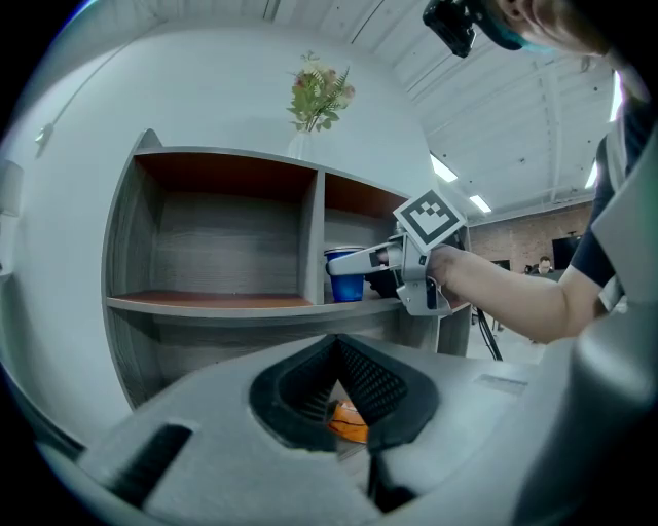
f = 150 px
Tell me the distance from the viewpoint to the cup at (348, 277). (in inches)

9.3

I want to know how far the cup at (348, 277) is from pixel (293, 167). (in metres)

0.190

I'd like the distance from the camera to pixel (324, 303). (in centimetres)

21.7

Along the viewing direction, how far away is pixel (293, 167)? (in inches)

8.3

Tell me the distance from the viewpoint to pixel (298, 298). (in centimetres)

25.8

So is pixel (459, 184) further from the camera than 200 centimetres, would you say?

Yes.

